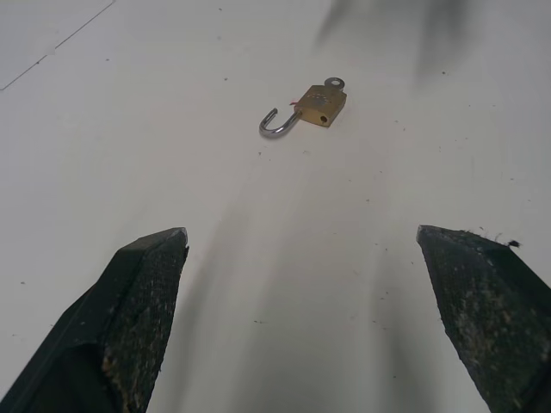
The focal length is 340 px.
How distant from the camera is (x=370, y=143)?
17.6 centimetres

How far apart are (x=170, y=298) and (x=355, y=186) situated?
0.10m

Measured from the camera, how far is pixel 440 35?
0.22m

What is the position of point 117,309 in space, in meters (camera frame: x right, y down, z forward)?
(-0.029, 0.019, 0.062)

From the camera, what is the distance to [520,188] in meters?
0.15

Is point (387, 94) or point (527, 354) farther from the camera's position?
point (387, 94)

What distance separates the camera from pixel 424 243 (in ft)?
0.33

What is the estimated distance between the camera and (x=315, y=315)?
131mm

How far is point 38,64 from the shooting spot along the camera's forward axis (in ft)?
0.85

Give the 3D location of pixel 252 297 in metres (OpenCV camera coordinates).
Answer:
(-0.009, 0.036, 0.138)

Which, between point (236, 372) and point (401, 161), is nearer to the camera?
point (236, 372)

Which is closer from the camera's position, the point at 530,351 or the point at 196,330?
the point at 530,351

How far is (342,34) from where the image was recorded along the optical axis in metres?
0.23

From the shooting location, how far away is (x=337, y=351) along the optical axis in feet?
0.40

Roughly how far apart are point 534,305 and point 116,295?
0.253ft

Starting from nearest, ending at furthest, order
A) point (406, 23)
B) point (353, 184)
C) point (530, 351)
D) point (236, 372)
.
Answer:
1. point (530, 351)
2. point (236, 372)
3. point (353, 184)
4. point (406, 23)

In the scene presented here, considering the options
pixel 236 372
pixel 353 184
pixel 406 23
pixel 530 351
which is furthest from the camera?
pixel 406 23

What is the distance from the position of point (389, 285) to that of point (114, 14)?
1.042ft

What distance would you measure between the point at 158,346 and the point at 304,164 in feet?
0.38

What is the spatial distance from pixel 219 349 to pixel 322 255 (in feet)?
0.18

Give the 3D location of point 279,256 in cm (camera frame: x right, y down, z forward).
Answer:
(0.2, 2.1, 14.6)

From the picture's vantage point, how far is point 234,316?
13.4cm

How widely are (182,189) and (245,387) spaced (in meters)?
0.10
